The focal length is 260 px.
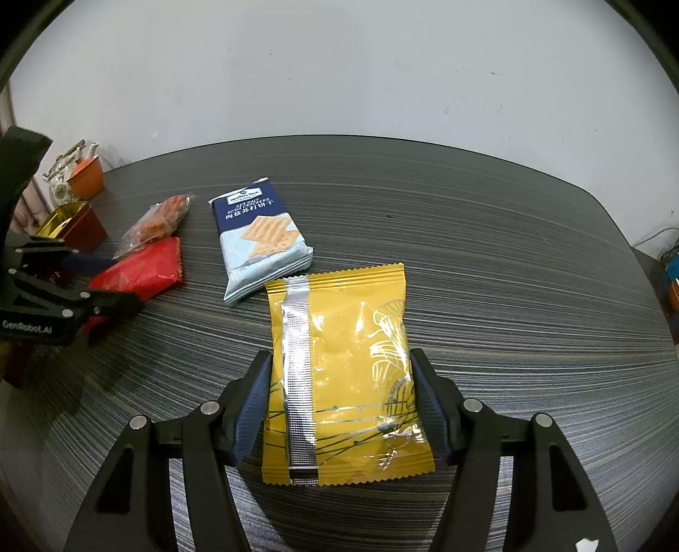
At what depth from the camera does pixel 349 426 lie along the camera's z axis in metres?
0.093

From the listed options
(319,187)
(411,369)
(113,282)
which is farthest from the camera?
(319,187)

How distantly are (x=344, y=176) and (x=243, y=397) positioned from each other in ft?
0.733

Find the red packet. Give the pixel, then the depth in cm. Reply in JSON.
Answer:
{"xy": [148, 268], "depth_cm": 15.5}

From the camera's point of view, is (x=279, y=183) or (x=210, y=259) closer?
(x=210, y=259)

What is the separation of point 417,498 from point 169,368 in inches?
5.76

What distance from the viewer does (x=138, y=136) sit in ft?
1.117

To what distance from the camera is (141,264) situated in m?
0.156

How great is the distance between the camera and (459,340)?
0.432 ft

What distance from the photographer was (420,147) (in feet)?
0.985

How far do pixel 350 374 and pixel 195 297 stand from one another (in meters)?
0.117

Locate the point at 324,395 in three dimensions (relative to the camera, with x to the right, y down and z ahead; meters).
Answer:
(-0.006, 0.043, 0.100)

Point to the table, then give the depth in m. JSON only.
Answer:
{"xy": [509, 255], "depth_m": 0.172}

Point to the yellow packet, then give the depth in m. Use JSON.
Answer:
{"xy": [340, 374], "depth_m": 0.104}

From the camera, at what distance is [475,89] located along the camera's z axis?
233 mm

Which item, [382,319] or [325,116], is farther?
[325,116]

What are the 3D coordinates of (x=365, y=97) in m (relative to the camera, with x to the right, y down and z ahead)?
(0.036, -0.252, 0.279)

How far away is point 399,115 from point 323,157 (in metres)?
0.129

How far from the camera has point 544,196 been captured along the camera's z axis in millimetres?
238

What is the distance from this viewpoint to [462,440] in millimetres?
62

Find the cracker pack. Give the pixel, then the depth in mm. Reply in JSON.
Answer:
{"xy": [260, 242], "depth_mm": 160}

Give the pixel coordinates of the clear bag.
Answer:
(158,219)
